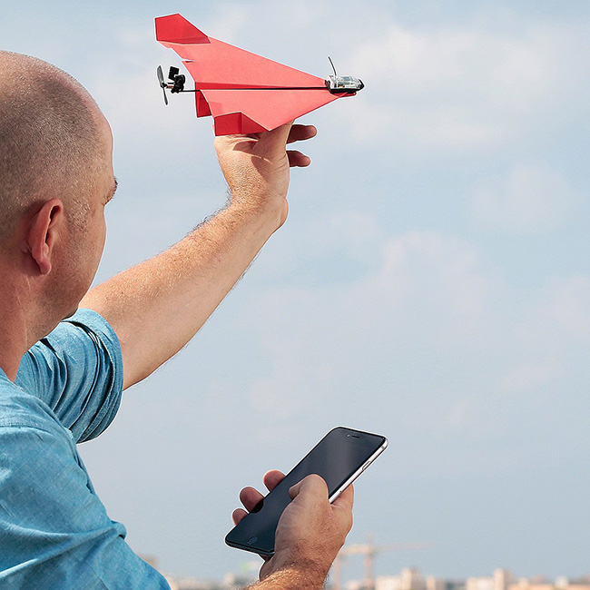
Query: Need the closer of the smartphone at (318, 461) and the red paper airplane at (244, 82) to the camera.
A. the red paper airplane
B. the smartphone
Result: B. the smartphone
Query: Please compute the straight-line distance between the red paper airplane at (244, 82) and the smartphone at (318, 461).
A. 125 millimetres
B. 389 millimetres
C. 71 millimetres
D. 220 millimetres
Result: B. 389 millimetres
